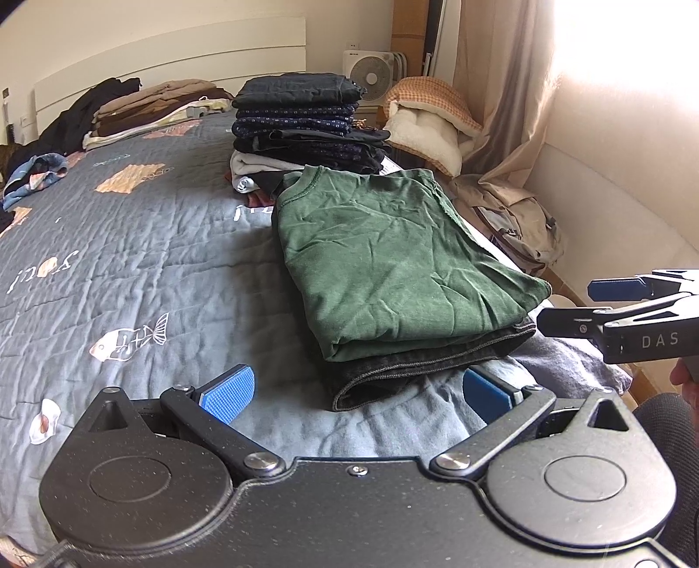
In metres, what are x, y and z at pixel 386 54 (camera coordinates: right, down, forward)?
(0.173, -1.336, 1.504)

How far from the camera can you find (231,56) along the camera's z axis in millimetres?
1363

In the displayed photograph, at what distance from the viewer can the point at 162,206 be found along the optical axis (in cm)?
61.5

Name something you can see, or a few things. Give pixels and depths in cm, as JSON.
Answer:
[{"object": "dark folded jeans", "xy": [420, 366], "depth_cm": 31.4}]

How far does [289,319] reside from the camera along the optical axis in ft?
1.304

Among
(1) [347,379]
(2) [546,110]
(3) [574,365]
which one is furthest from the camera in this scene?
(2) [546,110]

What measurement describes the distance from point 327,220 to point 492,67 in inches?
42.49

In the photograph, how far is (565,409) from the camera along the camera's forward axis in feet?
0.268

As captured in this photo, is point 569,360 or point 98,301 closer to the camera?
point 569,360

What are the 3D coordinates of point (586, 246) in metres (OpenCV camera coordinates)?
(0.842, -0.157, 0.970)

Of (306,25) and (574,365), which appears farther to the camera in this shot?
(306,25)

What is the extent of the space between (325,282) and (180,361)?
198mm

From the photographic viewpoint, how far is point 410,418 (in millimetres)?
307

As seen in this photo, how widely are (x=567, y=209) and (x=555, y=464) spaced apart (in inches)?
49.42

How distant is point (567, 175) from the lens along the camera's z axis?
3.145 feet

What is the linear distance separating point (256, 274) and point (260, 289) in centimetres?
3.4

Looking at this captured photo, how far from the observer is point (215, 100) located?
4.215 feet

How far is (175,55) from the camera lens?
1.231m
